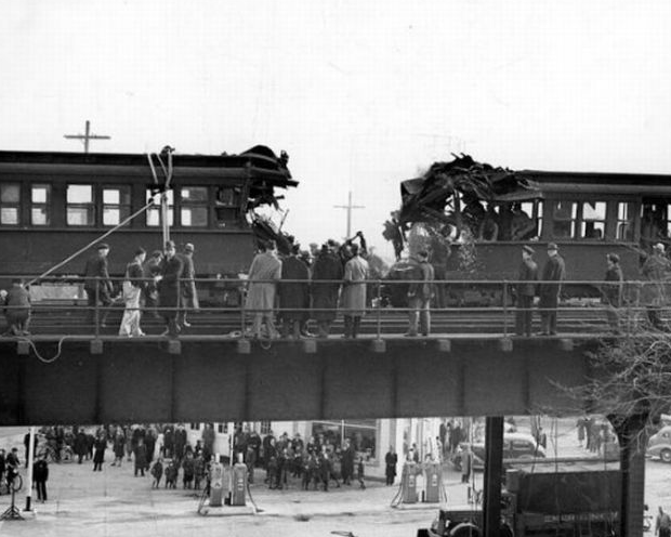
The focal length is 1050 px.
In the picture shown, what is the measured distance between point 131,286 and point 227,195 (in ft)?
26.4

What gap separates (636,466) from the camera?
21.2 metres

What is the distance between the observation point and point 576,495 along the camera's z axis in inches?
1020

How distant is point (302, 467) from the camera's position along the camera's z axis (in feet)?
120

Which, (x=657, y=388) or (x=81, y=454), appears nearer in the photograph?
(x=657, y=388)

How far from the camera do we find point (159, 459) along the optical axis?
117 ft

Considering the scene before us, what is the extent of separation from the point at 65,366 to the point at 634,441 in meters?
10.9

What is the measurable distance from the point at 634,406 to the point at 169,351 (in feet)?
28.6

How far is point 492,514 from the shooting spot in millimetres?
23126

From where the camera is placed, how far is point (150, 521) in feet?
101

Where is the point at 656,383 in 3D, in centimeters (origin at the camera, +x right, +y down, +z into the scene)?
(597, 214, 1954)

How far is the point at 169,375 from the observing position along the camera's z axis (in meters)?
17.5

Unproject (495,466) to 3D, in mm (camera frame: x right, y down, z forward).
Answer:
(3520, 4355, 23191)

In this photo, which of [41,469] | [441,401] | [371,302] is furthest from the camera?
[41,469]

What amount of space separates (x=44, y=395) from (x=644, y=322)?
35.1 feet

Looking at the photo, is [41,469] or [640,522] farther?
[41,469]

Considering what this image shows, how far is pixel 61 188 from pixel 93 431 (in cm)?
2278

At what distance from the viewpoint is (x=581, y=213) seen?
28.3 m

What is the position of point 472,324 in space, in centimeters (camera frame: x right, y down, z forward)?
(301, 122, 2311)

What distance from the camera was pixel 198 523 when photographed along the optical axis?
30637 mm

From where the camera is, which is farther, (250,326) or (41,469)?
(41,469)

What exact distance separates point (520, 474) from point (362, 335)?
7.66m

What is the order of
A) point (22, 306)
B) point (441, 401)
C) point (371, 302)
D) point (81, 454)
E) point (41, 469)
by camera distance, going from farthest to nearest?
point (81, 454) > point (41, 469) > point (371, 302) > point (441, 401) > point (22, 306)
